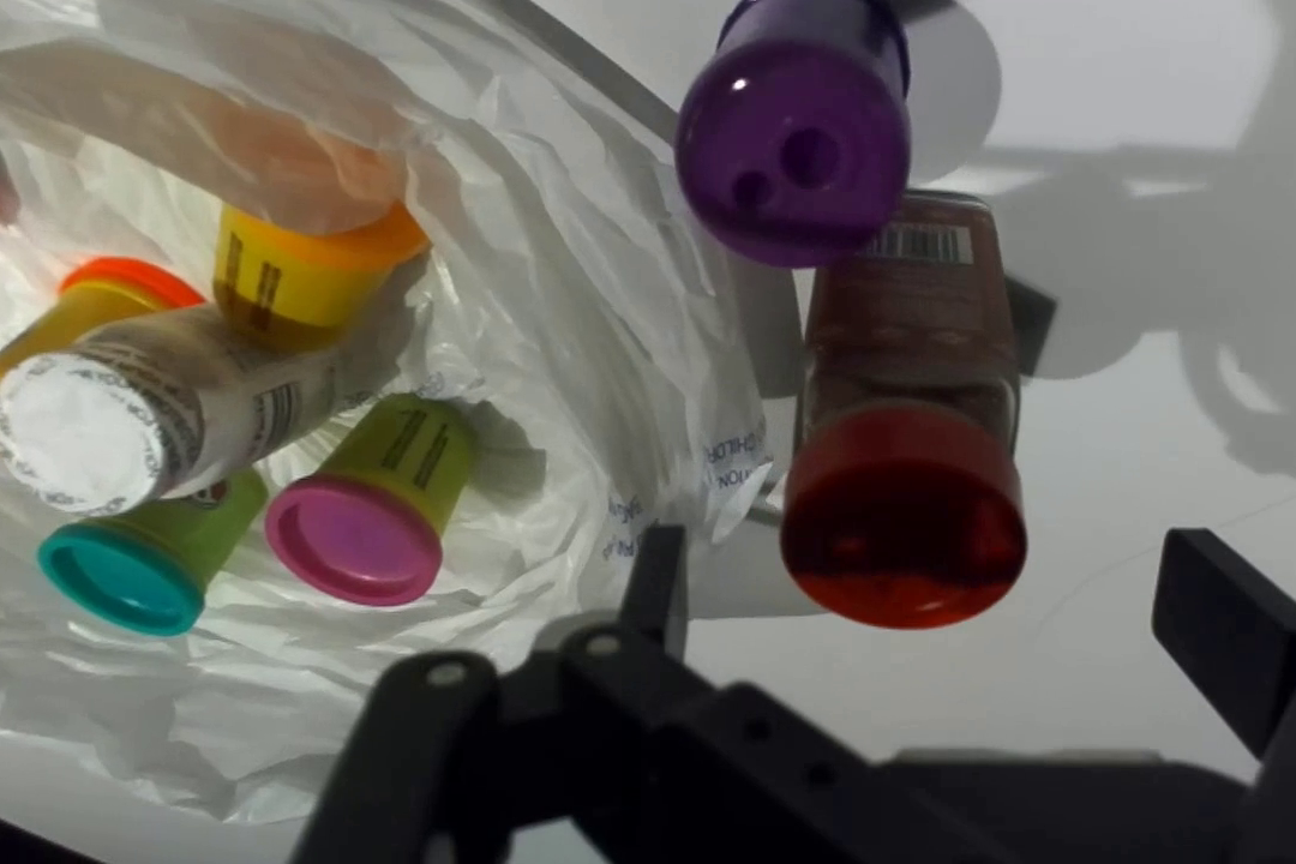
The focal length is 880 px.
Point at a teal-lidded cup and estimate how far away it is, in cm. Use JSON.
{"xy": [135, 562], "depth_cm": 27.8}
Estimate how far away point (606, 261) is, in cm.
21.8
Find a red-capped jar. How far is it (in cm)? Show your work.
Position in the image: (903, 508)
Opposite edges: (801, 411), (1018, 411)
Span in pixels = 1018 - 801 = 217 px
Actual span ≈ 4.2 cm
Distance = focal length × actual span / span in pixels = 880 × 4.2 / 217 = 17.0 cm
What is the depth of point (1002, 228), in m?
0.229
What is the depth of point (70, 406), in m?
0.199
